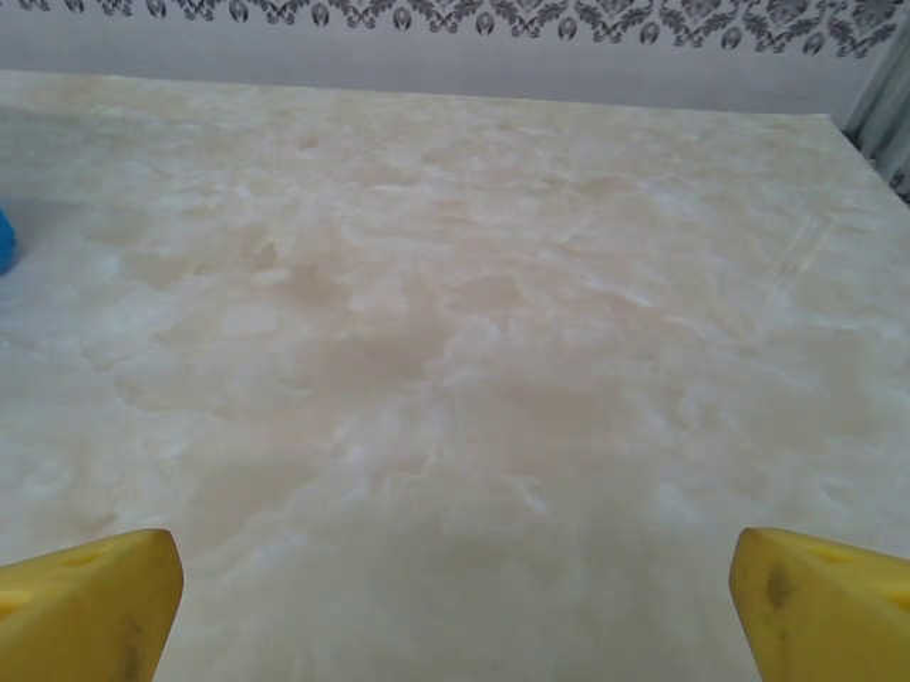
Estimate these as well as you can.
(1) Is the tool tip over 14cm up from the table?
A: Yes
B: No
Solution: B
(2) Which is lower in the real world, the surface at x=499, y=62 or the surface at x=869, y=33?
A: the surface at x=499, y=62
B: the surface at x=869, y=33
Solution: A
